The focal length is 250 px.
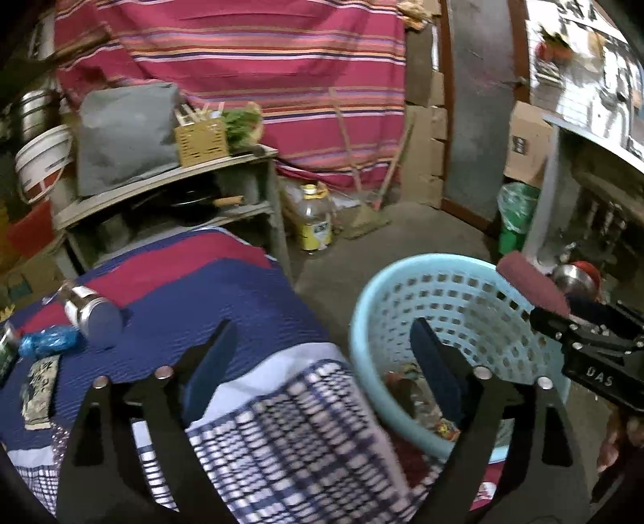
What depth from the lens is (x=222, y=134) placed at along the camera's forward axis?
0.648 metres

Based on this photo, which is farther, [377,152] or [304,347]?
[377,152]

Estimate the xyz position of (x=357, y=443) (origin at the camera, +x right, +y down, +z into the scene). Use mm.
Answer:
(23, 122, 128)

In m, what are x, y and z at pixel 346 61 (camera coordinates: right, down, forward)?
(0.131, -1.046, 1.031)

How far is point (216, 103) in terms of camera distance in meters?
0.843

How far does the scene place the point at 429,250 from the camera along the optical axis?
1.205m

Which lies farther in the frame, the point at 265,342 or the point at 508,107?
the point at 508,107

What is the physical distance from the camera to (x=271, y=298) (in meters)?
0.262

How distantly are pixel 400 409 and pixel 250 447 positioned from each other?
0.357 feet

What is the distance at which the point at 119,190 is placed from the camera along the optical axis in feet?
1.864

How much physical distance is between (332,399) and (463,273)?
0.782 ft

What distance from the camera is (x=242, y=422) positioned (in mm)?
149

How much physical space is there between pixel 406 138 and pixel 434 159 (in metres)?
0.233

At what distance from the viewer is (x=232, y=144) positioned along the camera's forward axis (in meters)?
0.776

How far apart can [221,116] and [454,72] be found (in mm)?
1347

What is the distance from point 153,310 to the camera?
0.241 metres

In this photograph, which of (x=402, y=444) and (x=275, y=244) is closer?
(x=402, y=444)

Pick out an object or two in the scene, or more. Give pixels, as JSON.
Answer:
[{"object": "crumpled blue bag", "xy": [50, 341]}, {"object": "flat wrapper", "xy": [38, 393]}, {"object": "shiny tin", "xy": [91, 312]}]
